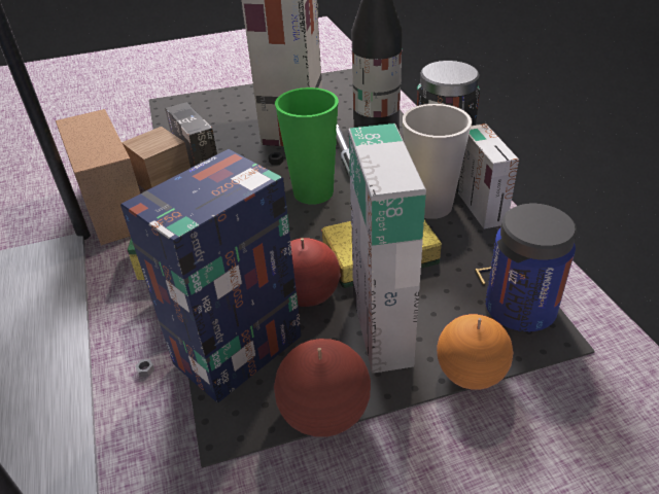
In this photo, of the surface at 250,258 and the box at pixel 100,171, the more distant one is the box at pixel 100,171.
From the lens, the cup at pixel 309,141 is about 0.631 m away.
Measured from the camera, the surface at 513,286 is 0.499 m away.
Seen from the camera, the surface at 438,128 lies further off than the surface at 358,388 by about 0.214 m.
